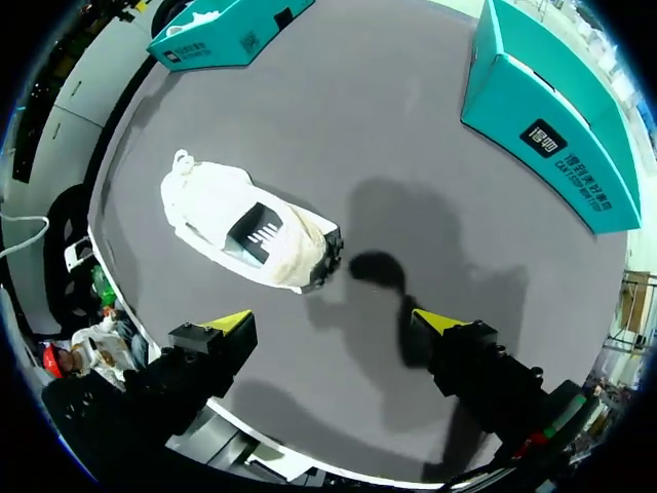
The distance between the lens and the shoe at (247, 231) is 23.1 cm.
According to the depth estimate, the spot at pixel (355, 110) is 26.8 cm from the camera.
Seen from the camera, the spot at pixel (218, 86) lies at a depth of 32.3 cm.
